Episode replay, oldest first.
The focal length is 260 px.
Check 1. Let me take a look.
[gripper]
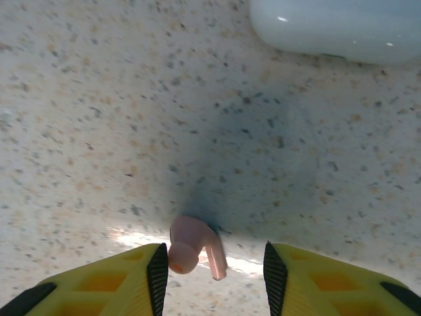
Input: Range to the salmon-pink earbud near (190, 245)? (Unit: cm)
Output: 10.1cm
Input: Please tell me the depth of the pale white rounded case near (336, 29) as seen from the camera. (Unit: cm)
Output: 7.4cm
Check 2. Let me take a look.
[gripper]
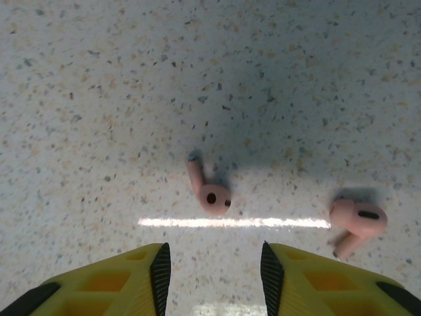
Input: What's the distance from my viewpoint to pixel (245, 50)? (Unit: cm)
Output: 11.4cm
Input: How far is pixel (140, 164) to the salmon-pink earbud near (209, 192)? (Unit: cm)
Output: 4.1cm
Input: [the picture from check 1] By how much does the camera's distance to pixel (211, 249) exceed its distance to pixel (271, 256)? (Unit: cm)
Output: 2.6cm
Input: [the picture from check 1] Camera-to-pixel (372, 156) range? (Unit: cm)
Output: 9.6cm
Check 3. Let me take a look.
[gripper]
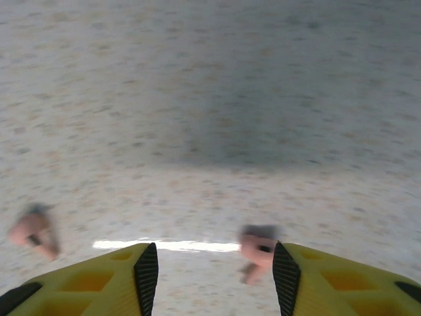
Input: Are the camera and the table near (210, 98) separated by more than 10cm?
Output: yes
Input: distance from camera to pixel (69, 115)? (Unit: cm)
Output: 14.5cm
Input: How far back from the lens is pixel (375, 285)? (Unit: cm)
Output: 6.1cm
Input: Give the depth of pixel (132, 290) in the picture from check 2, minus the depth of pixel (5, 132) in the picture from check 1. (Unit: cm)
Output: -5.8cm
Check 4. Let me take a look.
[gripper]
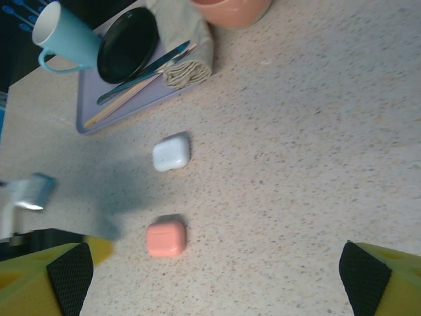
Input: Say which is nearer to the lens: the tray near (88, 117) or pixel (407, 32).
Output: pixel (407, 32)
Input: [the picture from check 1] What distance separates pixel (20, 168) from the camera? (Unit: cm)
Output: 11.9cm
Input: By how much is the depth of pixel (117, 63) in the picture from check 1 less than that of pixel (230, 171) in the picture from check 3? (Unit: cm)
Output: 3.8cm
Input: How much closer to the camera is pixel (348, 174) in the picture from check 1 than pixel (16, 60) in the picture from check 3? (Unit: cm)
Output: 4.3cm
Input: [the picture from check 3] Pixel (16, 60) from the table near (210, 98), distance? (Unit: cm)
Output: 11.1cm
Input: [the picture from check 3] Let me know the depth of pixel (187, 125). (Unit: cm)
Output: 14.0cm
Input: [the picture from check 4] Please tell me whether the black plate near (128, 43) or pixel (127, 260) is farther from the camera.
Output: the black plate near (128, 43)
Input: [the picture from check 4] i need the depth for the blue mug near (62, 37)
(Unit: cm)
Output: 44.7cm
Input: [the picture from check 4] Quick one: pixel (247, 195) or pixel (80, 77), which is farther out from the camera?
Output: pixel (80, 77)
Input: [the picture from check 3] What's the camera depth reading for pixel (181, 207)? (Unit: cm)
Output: 14.9cm
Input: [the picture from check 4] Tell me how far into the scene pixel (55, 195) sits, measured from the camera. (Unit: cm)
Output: 51.0cm
